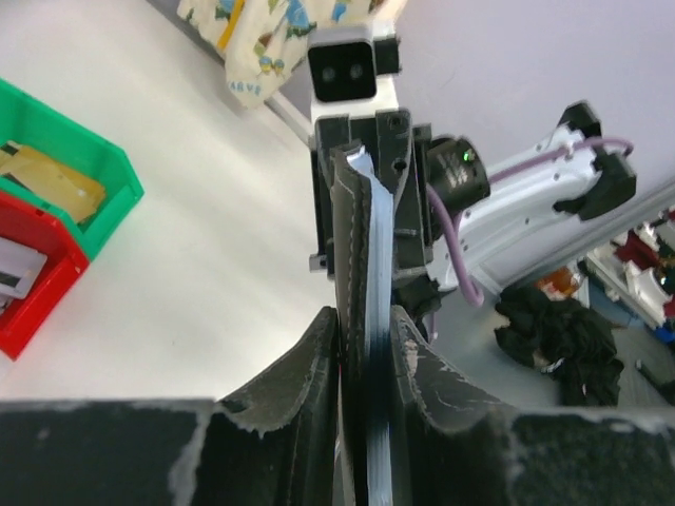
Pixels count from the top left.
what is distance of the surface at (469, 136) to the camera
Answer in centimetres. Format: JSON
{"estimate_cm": 82.9}
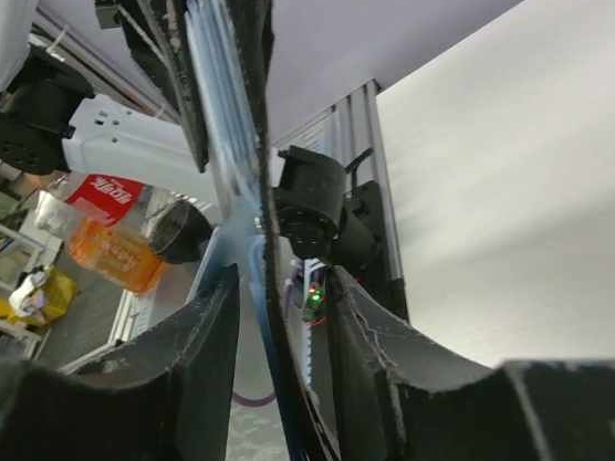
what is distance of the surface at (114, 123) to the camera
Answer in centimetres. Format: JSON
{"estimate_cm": 42.2}
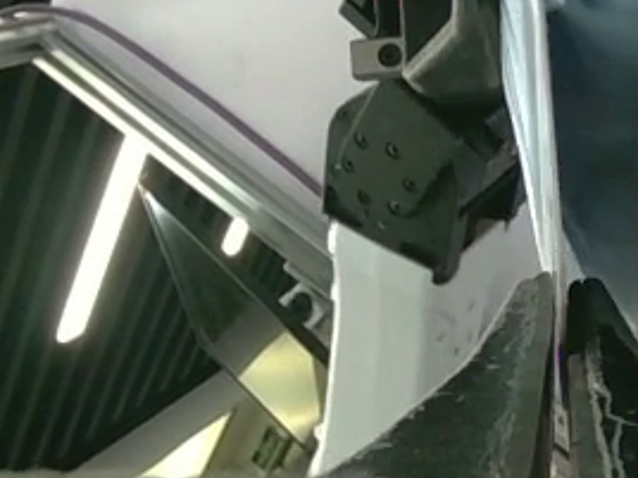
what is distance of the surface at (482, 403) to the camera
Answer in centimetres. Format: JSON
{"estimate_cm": 9.6}
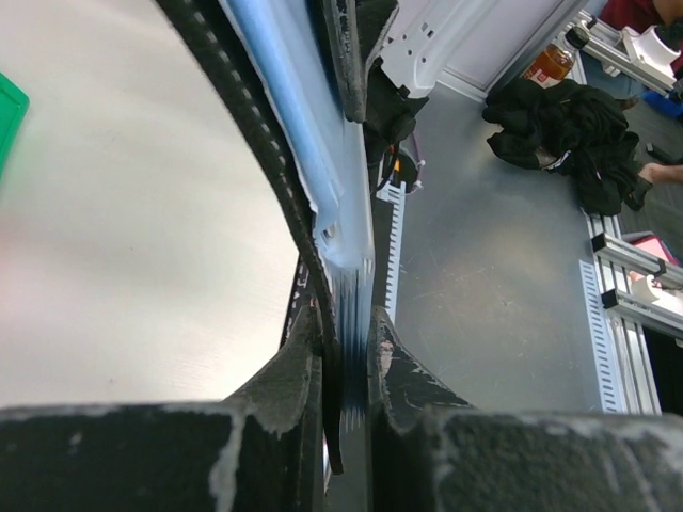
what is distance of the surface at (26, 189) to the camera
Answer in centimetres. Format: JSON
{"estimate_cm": 45.7}
